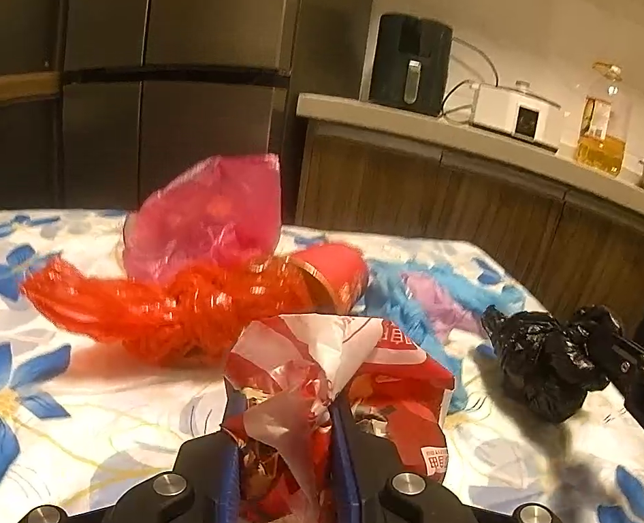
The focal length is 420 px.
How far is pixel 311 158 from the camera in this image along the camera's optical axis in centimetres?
96.9

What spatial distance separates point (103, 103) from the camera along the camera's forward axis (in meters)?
0.946

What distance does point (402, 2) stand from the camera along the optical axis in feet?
4.047

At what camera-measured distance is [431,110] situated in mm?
1124

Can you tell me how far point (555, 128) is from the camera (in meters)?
1.001

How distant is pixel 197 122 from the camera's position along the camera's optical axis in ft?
2.891

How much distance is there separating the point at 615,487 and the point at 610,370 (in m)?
0.088

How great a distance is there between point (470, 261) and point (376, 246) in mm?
129

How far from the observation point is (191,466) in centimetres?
8.0

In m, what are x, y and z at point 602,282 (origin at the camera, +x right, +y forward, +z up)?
(0.657, 0.825, -0.032)

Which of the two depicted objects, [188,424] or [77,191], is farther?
[77,191]

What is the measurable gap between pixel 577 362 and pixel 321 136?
32.54 inches

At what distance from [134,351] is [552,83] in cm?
144.7

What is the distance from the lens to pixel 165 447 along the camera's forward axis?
0.579 feet

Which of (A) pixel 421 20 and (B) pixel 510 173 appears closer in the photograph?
(B) pixel 510 173

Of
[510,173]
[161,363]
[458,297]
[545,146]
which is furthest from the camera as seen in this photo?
[545,146]

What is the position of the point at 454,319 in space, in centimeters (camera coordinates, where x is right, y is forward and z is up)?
(9.9, 30.0, -4.1)

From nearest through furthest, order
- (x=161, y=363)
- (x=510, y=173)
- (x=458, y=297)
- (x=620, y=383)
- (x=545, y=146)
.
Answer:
(x=620, y=383), (x=161, y=363), (x=458, y=297), (x=510, y=173), (x=545, y=146)

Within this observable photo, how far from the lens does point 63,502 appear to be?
12.9 cm

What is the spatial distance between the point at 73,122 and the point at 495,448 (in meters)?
1.232

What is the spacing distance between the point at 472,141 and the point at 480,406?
71.4 cm

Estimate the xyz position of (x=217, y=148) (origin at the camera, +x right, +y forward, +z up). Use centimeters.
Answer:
(-22.6, 89.0, 25.4)
